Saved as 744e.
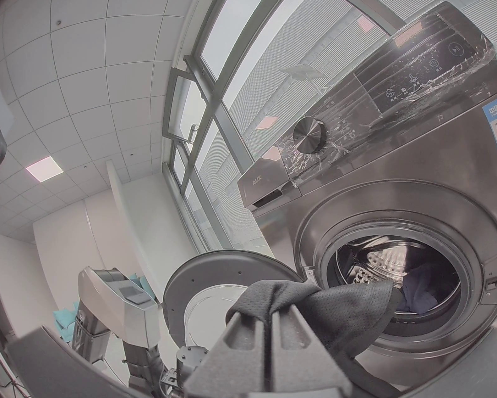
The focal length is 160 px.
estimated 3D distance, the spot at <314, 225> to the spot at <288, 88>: 1141 millimetres
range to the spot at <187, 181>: 3277 millimetres
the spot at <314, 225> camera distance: 316 millimetres
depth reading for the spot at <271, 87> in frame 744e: 1141 millimetres
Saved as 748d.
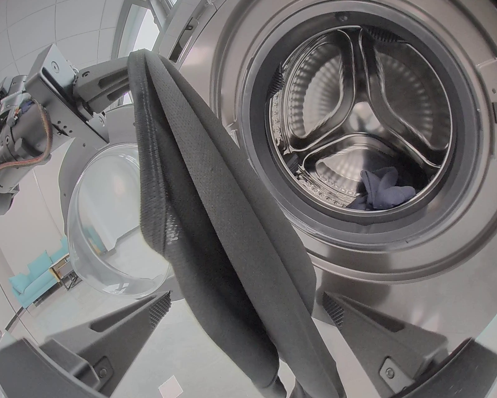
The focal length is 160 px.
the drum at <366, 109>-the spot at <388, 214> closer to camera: The spot at <388, 214>
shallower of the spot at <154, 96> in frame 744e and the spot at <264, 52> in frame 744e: The spot at <264, 52> in frame 744e
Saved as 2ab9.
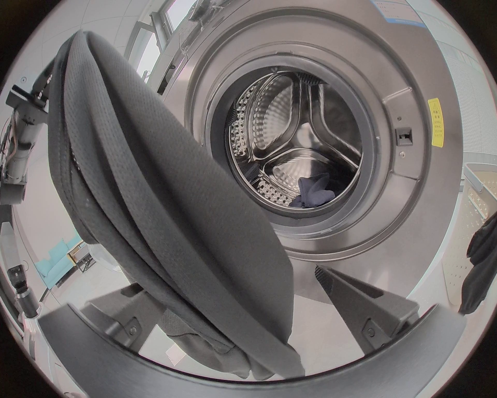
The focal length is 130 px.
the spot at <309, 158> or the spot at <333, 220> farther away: The spot at <309, 158>
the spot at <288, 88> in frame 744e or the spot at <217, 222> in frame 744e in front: The spot at <288, 88> in frame 744e
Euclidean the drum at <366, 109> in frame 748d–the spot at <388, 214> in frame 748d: 280 millimetres
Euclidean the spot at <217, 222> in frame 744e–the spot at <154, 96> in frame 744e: 2225 millimetres
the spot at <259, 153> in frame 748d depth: 280 millimetres
